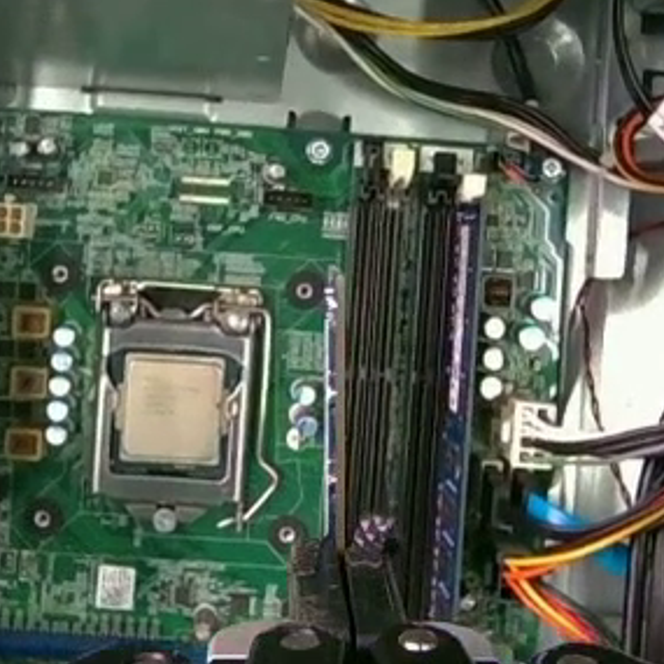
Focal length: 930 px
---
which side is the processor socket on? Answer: left
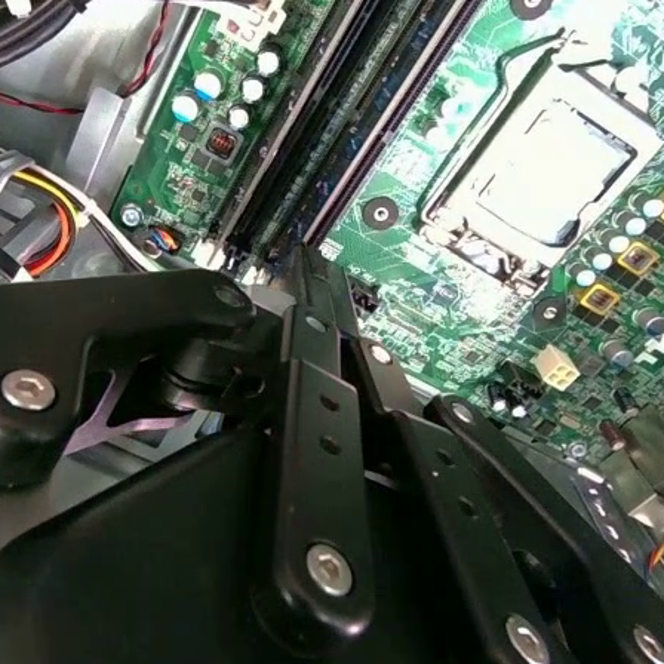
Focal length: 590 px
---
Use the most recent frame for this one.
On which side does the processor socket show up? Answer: right
